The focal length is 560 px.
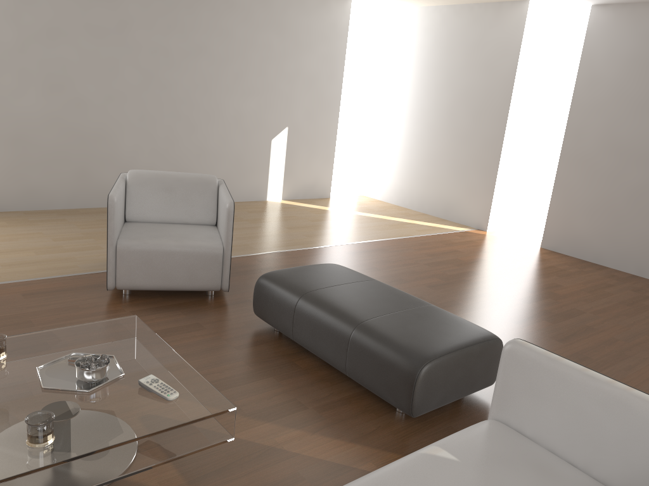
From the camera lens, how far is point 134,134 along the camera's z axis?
5.85 meters

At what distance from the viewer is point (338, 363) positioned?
108 inches

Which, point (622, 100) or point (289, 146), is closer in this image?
point (622, 100)

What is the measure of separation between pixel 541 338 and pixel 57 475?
2.98 m

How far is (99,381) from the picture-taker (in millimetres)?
1999

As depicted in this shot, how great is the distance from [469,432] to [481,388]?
1.01m

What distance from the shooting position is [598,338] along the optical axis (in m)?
3.74

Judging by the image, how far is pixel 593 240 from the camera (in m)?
5.75

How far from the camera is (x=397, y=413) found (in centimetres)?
257

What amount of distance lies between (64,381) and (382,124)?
652 centimetres

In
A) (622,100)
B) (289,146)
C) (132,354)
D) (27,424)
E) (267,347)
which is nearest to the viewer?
(27,424)

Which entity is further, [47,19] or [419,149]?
[419,149]

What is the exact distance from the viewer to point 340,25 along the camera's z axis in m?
7.14

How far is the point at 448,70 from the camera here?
6957 mm

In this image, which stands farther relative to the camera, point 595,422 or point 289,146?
point 289,146

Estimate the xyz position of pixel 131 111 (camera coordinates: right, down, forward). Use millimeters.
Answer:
(-1980, -1356, 5767)

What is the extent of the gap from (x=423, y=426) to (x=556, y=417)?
852 mm

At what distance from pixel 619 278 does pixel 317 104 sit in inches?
160

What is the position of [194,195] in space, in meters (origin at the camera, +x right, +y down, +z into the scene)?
(-0.93, -0.34, 4.05)

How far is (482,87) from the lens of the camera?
6602mm

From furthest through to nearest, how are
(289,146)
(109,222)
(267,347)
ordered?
1. (289,146)
2. (109,222)
3. (267,347)

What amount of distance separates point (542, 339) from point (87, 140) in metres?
4.53

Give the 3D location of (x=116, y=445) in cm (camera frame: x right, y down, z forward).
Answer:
(-62, 61, 168)
